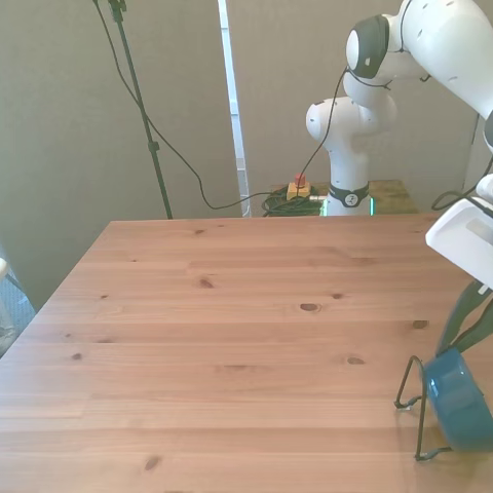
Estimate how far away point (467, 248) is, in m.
0.441
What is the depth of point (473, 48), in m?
0.570
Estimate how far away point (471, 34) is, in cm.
56.4
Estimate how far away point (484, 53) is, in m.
0.573
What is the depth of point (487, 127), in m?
0.475
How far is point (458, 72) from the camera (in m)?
0.591
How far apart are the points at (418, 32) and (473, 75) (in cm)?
10.9
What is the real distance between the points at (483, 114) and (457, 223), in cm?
27.4
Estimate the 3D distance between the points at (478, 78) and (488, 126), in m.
0.166
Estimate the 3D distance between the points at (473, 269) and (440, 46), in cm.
34.7
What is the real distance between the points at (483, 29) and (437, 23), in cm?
6.4
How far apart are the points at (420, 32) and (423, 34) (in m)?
0.010
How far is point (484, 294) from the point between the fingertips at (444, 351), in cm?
8.3
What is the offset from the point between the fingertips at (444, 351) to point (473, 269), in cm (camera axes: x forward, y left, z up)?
-3.2, -2.1, 9.9
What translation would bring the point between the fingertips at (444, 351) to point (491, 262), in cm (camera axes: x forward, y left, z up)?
-3.8, -3.7, 10.7
